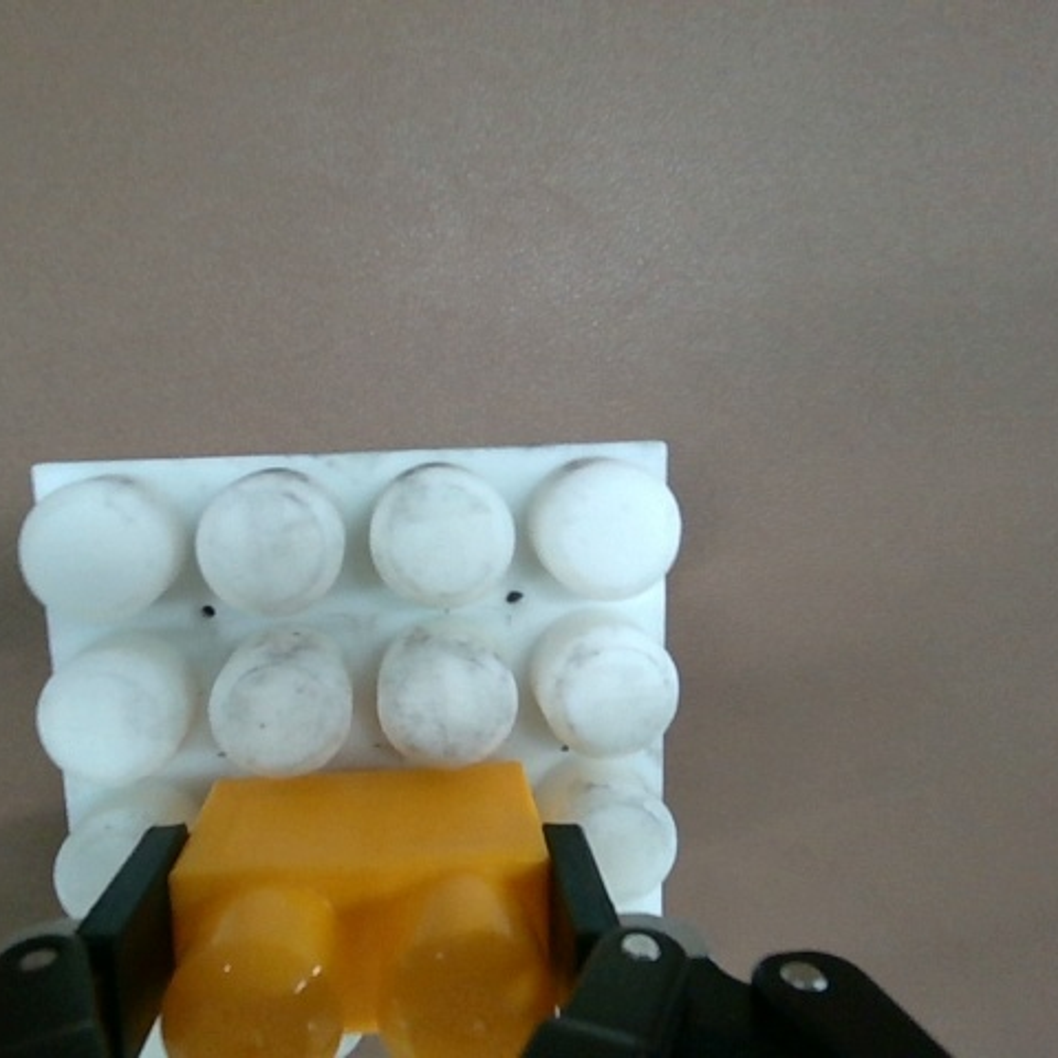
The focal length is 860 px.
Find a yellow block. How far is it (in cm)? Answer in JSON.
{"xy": [353, 902], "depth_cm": 13.5}
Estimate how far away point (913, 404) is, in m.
0.18
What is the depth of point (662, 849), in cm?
17.3
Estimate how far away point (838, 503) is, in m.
0.19
